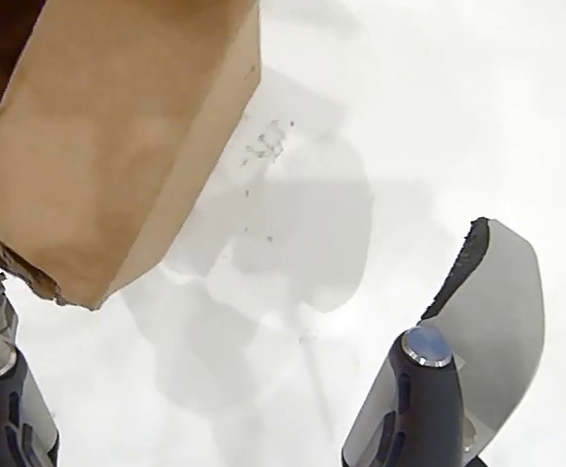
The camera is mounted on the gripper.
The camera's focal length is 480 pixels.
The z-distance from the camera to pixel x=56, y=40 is 10 centimeters.
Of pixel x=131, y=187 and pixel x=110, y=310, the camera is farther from pixel x=110, y=310.
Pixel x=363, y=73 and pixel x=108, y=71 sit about 10 centimeters from each other.
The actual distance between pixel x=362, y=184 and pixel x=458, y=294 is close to 10 centimeters.
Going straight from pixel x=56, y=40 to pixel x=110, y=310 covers 11 centimeters.
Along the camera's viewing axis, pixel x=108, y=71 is 10 centimeters out.
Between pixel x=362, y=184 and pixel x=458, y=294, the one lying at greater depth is pixel x=362, y=184.
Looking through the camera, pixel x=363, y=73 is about 18 centimeters away.
